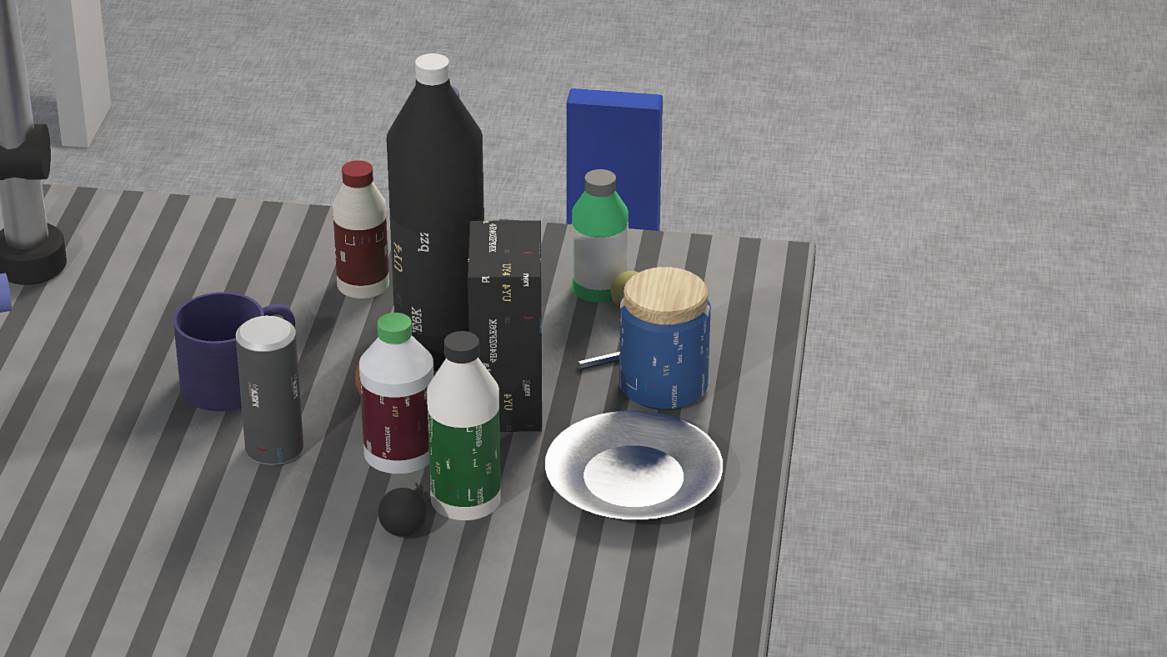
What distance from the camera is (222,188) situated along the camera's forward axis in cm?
419.4

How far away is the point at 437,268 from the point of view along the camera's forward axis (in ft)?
8.331

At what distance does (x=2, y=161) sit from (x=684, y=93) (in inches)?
76.47

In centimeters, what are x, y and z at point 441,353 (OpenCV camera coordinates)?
(-13.5, 2.4, 259.5)

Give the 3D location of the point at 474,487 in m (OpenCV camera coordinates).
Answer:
(-0.095, 0.139, 2.401)

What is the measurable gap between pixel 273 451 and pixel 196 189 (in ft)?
5.835

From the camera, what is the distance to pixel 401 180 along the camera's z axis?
2.498 m

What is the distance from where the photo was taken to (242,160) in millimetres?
4262

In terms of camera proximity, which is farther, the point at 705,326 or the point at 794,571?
the point at 794,571

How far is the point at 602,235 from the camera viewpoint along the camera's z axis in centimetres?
265.7

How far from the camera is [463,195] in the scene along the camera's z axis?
8.219 feet

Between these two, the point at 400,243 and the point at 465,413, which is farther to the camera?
the point at 400,243

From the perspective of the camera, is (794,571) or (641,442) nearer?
(641,442)

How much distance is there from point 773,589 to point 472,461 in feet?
0.932

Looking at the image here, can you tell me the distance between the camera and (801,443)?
366.9cm

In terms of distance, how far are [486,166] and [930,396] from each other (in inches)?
34.19

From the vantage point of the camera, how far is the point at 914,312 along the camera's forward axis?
3.925 meters
